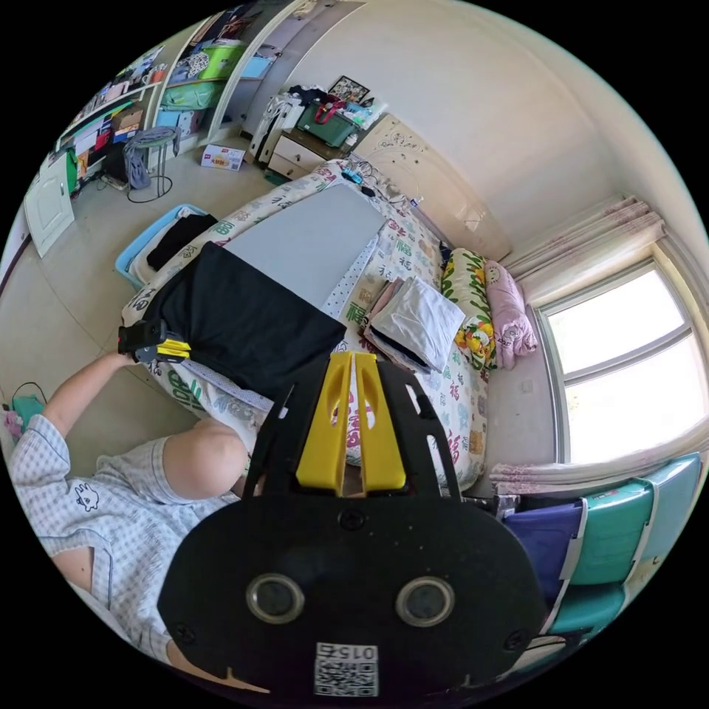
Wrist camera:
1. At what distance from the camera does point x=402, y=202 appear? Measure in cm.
165.8 cm.
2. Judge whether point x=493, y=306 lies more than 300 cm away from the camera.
No.
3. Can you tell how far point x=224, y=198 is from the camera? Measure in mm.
The camera is 1250 mm from point x=224, y=198.
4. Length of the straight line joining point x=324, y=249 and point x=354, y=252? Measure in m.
~0.203 m
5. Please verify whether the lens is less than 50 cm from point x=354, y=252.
No.
